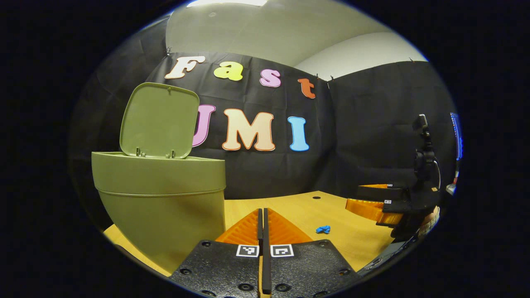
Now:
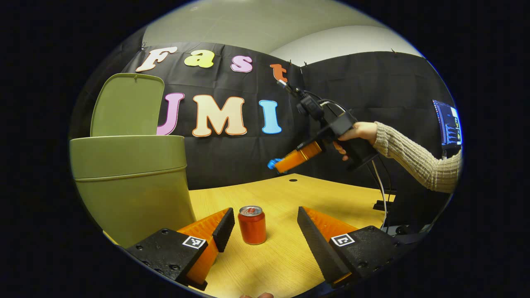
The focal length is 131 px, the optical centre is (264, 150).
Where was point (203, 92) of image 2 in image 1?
[233, 106]
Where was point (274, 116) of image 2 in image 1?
[302, 133]
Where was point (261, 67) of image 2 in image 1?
[289, 82]
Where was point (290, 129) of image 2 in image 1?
[317, 147]
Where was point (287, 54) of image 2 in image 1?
[312, 67]
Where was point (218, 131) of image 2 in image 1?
[248, 146]
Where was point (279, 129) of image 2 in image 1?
[306, 146]
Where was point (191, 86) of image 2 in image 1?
[221, 99]
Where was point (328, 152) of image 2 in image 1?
[353, 171]
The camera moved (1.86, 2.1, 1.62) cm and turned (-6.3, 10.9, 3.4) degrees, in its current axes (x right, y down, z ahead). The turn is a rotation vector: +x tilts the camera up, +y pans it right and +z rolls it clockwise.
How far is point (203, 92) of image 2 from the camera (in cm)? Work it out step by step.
Same point in image 1: (233, 106)
Lens distortion: too large to triangulate
Estimated depth ≈ 65.5 cm
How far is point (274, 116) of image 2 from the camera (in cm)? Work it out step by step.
Same point in image 1: (302, 133)
Lens distortion: too large to triangulate
Estimated depth ≈ 91.3 cm
